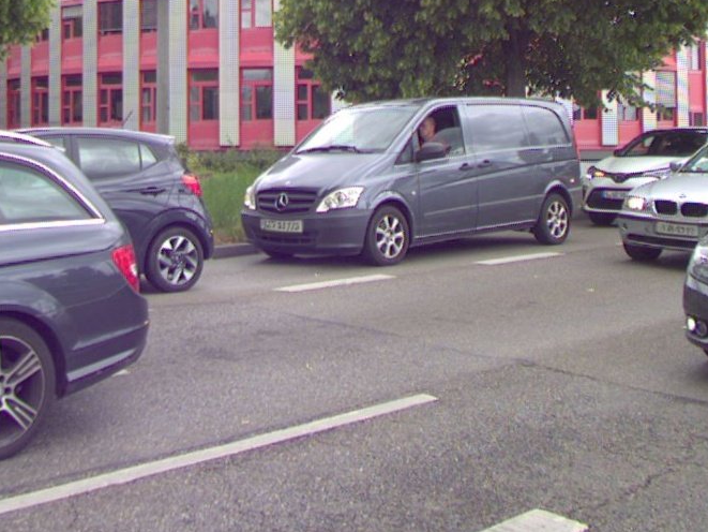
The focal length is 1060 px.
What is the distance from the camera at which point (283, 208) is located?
11719 mm

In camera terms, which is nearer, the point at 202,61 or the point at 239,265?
the point at 239,265

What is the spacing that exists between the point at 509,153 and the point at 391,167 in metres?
2.05

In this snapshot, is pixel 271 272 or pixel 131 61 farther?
pixel 131 61

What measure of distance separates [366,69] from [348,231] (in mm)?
8284

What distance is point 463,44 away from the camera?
65.5 ft

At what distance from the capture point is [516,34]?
20.8m

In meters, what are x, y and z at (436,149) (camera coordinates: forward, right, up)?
(11.98, 0.90, 1.25)

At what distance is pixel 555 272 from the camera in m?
10.7

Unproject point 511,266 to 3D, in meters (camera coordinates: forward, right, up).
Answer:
(11.21, 1.57, 0.03)

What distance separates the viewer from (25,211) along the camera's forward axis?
186 inches

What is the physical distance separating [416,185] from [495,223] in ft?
4.99

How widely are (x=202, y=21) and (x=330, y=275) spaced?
31.3 m

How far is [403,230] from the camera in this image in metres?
11.8

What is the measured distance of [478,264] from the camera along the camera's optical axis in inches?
442

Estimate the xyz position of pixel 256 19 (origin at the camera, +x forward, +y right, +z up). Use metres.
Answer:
(39.17, -3.63, 8.85)

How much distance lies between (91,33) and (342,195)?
32861 mm

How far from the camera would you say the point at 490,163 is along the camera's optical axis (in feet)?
42.4

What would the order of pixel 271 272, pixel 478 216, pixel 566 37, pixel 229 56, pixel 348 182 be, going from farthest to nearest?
pixel 229 56, pixel 566 37, pixel 478 216, pixel 348 182, pixel 271 272

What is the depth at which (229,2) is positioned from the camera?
39.2 meters

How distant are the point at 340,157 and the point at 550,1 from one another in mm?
7788

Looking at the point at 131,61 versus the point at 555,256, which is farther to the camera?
the point at 131,61

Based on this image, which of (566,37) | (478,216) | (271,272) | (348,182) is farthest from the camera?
(566,37)
